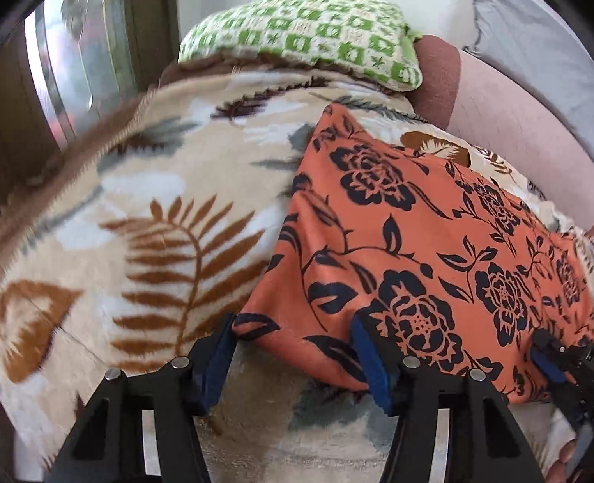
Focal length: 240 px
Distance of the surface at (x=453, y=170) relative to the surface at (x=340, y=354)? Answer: 9.7 in
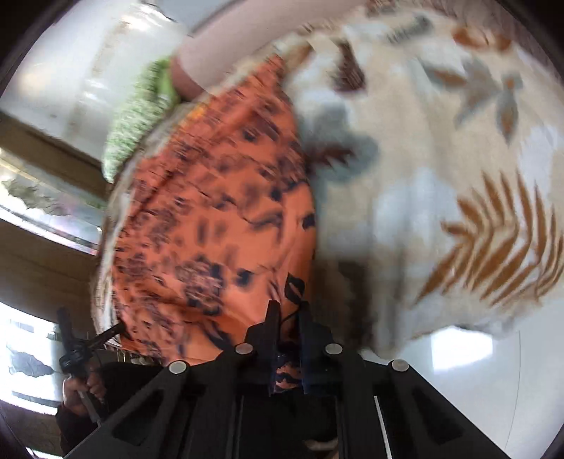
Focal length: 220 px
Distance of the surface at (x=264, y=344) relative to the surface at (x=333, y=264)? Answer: 3.0 in
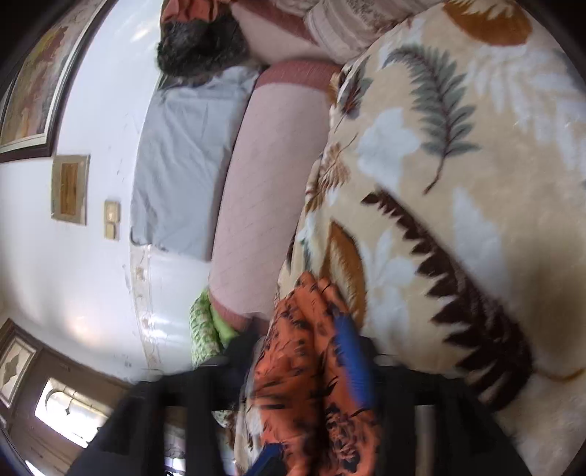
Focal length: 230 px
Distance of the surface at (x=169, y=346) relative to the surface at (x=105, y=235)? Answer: 25.7 in
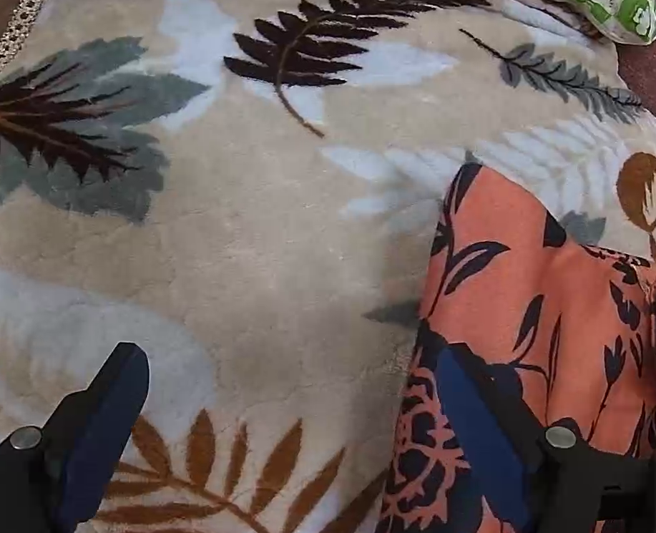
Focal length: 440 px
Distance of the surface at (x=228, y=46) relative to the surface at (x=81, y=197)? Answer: 4.5 in
